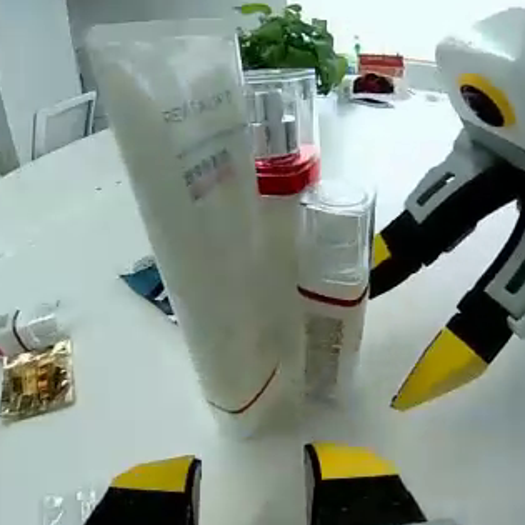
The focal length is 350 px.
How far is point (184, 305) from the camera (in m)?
0.120
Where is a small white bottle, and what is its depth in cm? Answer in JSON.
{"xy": [335, 207], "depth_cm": 12.4}
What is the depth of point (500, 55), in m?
0.077
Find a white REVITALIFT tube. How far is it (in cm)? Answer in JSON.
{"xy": [169, 74], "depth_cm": 7.9}
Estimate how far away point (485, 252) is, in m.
0.294
